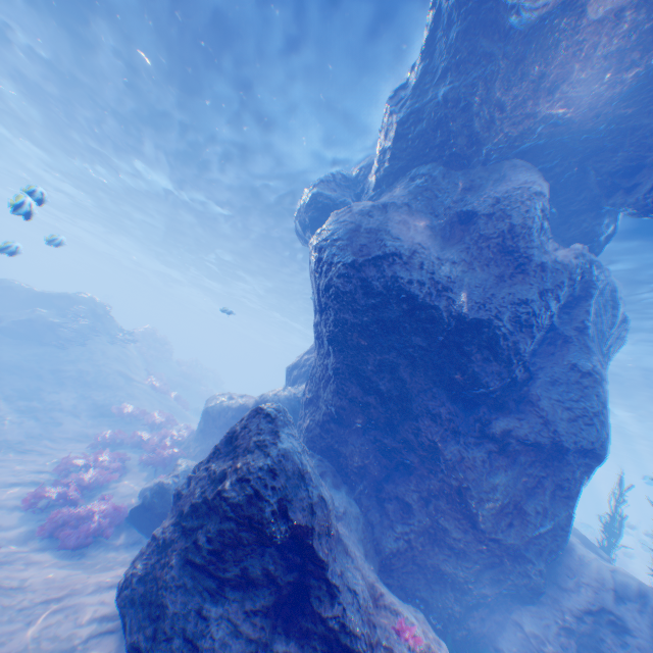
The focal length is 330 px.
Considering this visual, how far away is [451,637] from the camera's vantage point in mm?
6840

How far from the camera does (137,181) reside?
21.7m

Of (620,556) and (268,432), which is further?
(620,556)

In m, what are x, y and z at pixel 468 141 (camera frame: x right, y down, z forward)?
(3.01, -3.92, 6.91)

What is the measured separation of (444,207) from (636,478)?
79524mm

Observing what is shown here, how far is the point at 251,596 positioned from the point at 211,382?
37.6 m

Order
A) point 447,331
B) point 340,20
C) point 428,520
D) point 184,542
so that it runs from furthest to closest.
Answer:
point 340,20, point 428,520, point 447,331, point 184,542

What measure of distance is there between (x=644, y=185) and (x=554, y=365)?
398 centimetres

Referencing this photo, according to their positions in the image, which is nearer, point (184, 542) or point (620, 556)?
point (184, 542)

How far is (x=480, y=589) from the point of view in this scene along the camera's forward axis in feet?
22.1

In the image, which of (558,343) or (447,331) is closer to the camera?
(447,331)

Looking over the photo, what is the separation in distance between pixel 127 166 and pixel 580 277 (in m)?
23.9

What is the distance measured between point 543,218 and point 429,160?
2824mm

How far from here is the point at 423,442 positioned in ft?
22.3

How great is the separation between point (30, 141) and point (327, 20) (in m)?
25.0

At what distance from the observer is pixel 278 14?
28.3ft

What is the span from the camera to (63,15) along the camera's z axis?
11320 millimetres

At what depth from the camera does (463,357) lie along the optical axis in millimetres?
6469

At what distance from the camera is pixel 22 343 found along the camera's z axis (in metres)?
18.4

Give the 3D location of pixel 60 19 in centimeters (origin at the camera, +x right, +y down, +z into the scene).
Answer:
(-939, -1083, 1153)

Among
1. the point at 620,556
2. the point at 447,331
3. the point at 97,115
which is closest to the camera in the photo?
the point at 447,331

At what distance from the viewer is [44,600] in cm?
544

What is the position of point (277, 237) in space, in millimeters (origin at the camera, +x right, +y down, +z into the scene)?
(-3263, -5887, 21531)
